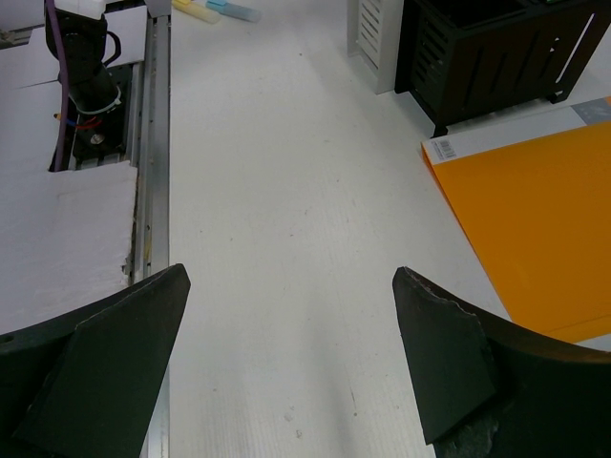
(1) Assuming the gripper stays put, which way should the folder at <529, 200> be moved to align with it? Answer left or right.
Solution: left
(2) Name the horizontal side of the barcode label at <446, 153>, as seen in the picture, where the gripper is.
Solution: left
